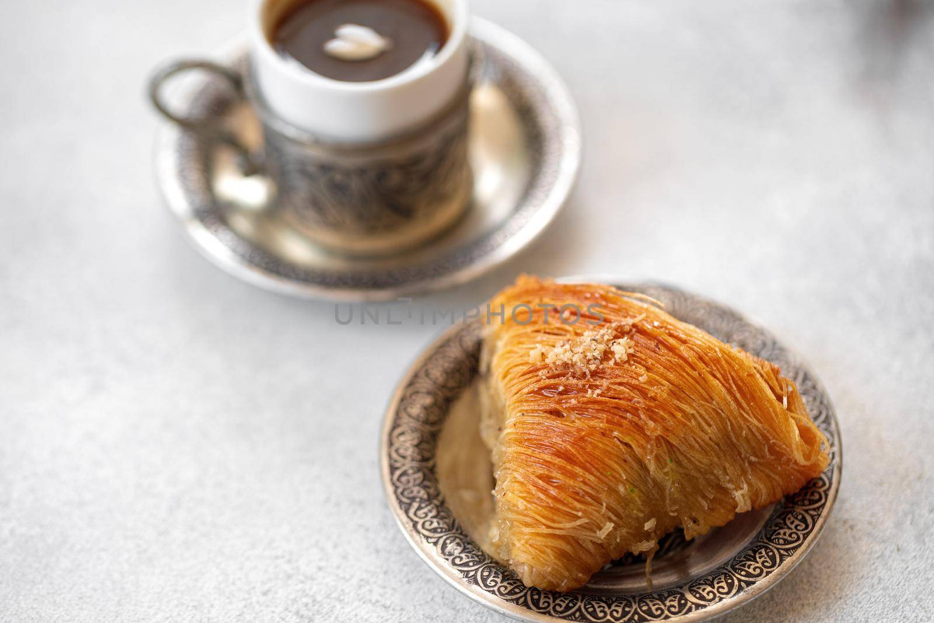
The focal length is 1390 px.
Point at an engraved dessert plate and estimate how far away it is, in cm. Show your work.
Pixel: (462, 253)
Opposite edges: (175, 212), (578, 156)
Size in pixels = √((578 − 175)² + (212 − 156)²) = 407 px
Physical size ≈ 11.9 cm
Depth = focal length × physical size ÷ size in pixels = 1390 × 11.9 ÷ 407 = 40.6 cm
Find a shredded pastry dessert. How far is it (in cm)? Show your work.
Pixel: (627, 431)
Opposite edges: (481, 422), (826, 442)
Size in pixels = √((826 − 481)² + (442 − 422)²) = 346 px
Physical size ≈ 7.9 cm
Depth = focal length × physical size ÷ size in pixels = 1390 × 7.9 ÷ 346 = 31.7 cm
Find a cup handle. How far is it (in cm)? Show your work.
Pixel: (201, 124)
Opposite edges: (166, 65), (259, 171)
Size in pixels = √((259 − 166)² + (171 − 65)²) = 141 px
Physical size ≈ 4.0 cm
Depth = focal length × physical size ÷ size in pixels = 1390 × 4.0 ÷ 141 = 39.4 cm
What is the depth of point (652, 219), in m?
0.42
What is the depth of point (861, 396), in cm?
37.7
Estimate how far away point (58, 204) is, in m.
0.42
